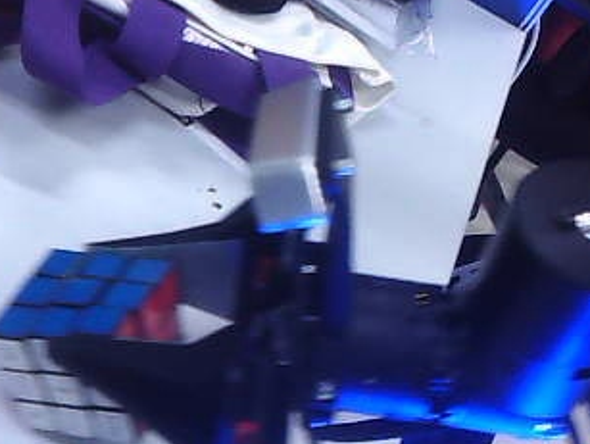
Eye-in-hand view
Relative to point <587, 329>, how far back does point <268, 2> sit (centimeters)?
28.8 centimetres farther.
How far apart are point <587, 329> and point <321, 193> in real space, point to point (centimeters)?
9.4 centimetres or so.
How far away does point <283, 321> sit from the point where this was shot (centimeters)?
It's 33.0 centimetres away.
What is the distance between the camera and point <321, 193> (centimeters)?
The depth is 28.9 centimetres.
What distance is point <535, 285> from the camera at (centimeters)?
I'd estimate 28.5 centimetres.
